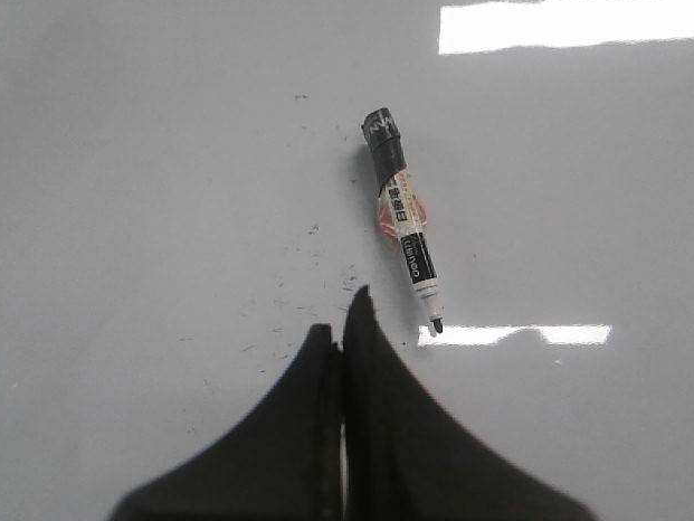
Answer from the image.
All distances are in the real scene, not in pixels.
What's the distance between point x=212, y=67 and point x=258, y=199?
10.0 centimetres
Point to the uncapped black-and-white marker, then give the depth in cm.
x=402, y=217, 31.9 centimetres
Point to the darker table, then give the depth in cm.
not in the image
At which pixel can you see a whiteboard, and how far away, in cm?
x=158, y=161, 36.2 centimetres
